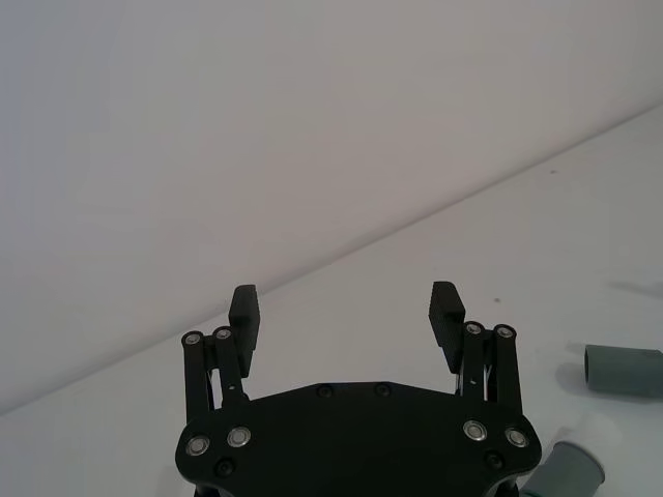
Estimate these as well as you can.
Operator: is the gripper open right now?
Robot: yes, its fingers are apart
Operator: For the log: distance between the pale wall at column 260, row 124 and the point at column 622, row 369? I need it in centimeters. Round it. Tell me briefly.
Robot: The distance is about 29 centimeters.
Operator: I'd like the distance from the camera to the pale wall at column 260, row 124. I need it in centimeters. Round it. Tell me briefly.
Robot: 31 centimeters from the camera.
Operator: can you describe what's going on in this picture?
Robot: a black two-fingered gripper reaches in from the bottom over a plain white surface, with a pale wall behind it. off to the lower right are a couple of grey-green cylindrical things, one lying on its side with a dark open end. there's nothing between the gripper's fingers.
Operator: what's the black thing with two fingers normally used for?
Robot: grabbing and holding objects
